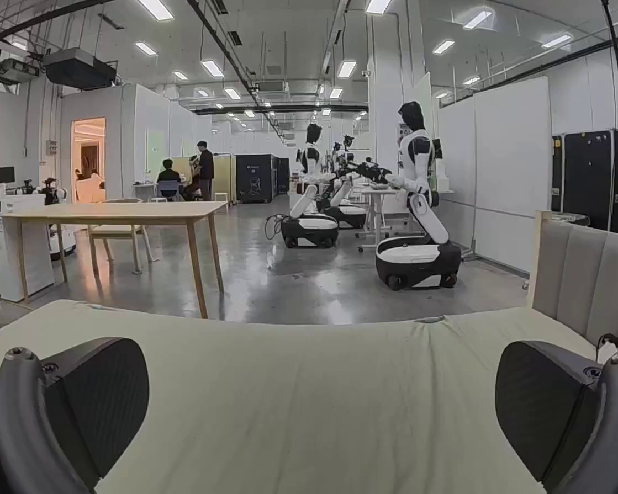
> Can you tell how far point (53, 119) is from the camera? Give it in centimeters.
546cm
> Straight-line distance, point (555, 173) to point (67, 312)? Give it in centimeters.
517cm
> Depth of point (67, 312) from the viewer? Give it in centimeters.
103cm
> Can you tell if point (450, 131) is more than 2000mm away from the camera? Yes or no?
Yes
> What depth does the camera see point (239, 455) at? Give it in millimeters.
526mm
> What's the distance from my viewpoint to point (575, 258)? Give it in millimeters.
768mm
